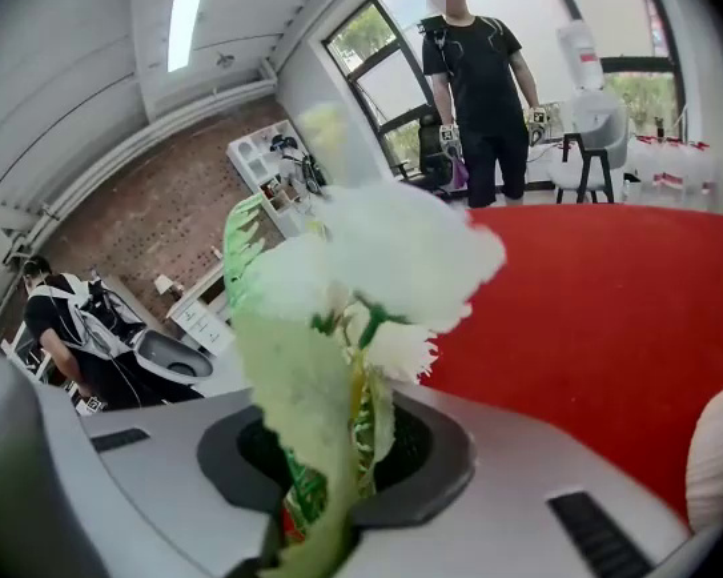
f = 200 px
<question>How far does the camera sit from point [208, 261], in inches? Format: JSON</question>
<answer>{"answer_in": 88.3}</answer>
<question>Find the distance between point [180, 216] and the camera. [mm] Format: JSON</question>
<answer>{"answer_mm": 1886}</answer>
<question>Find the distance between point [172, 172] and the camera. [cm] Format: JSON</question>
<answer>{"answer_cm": 168.8}</answer>
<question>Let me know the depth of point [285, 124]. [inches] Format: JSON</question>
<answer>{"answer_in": 93.3}</answer>
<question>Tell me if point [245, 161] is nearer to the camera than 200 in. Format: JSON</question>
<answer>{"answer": true}</answer>
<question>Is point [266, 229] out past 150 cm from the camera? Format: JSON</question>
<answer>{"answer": true}</answer>
